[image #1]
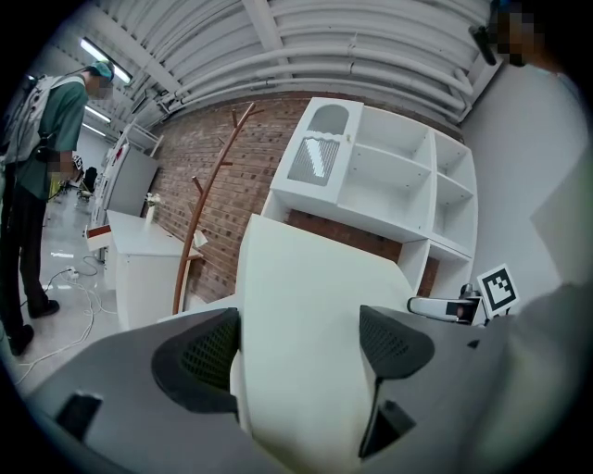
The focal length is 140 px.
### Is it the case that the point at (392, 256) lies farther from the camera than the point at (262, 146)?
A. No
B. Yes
A

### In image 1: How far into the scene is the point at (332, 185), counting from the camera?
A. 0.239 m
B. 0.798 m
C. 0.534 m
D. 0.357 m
C

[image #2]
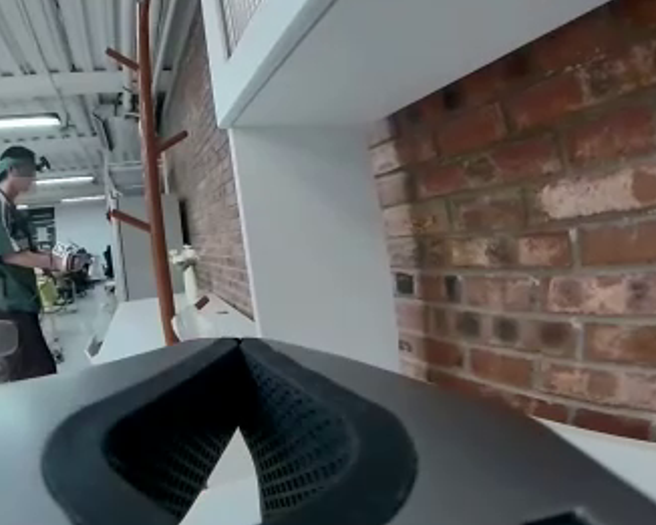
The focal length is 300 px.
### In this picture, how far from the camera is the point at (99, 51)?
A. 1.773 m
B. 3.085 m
A

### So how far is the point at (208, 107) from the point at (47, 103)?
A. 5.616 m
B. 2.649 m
B

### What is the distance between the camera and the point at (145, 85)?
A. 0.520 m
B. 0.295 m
A

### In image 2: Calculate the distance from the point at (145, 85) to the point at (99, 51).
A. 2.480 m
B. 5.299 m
A

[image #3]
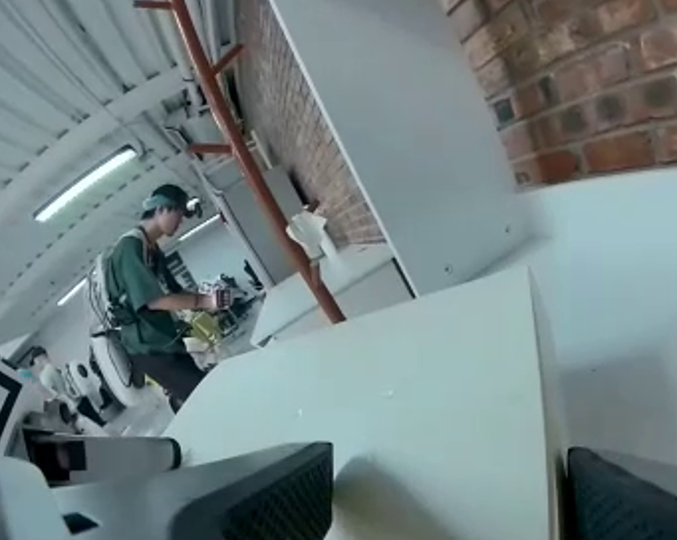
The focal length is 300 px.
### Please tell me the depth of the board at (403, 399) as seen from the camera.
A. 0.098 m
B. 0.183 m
A

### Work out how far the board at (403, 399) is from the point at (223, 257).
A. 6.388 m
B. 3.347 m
A

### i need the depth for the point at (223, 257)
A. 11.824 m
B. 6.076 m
B

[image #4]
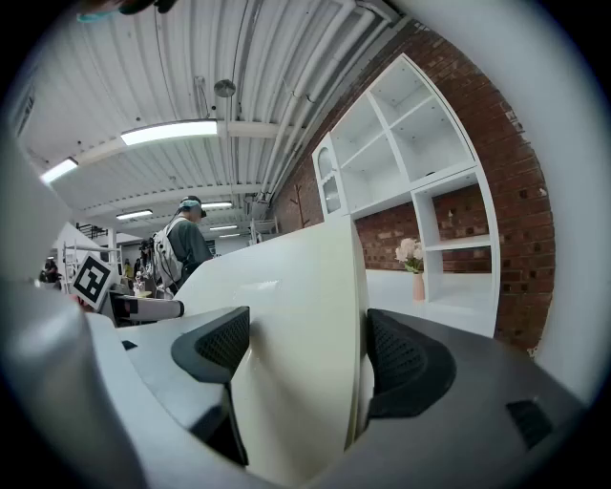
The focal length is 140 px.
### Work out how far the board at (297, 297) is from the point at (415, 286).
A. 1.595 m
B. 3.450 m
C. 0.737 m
C

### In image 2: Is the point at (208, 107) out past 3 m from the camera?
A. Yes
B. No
B

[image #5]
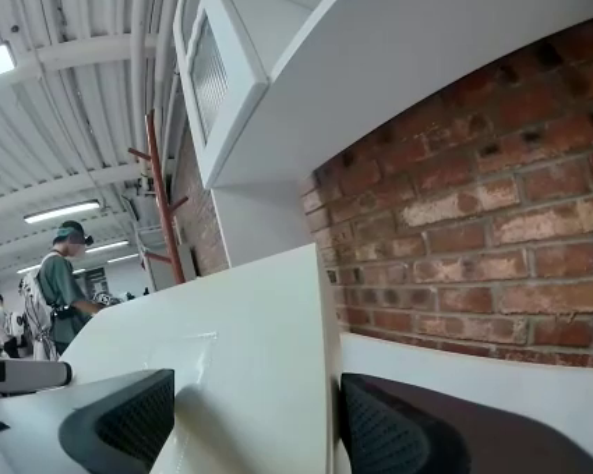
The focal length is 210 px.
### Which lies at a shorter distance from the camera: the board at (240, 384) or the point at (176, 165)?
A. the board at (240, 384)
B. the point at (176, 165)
A

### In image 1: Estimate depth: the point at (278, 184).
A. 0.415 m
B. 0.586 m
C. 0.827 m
B

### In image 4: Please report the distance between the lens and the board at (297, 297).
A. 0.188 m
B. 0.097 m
B

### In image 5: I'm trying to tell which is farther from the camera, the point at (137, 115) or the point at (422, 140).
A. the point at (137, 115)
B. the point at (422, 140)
A

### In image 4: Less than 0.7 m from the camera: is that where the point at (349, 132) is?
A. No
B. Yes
A

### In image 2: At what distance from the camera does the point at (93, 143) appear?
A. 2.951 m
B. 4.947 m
A

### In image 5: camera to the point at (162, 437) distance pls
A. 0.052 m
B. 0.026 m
A

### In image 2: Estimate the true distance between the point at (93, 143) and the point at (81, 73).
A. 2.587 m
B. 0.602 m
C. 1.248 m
C

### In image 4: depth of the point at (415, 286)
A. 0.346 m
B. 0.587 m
B

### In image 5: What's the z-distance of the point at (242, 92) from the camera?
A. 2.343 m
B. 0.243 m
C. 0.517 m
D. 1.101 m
B

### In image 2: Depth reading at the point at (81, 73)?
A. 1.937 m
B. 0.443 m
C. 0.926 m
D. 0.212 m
A

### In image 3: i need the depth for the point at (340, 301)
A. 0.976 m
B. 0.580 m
A

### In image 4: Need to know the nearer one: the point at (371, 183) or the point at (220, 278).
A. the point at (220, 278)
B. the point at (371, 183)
A

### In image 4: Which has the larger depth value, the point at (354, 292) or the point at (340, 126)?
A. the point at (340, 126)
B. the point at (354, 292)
A

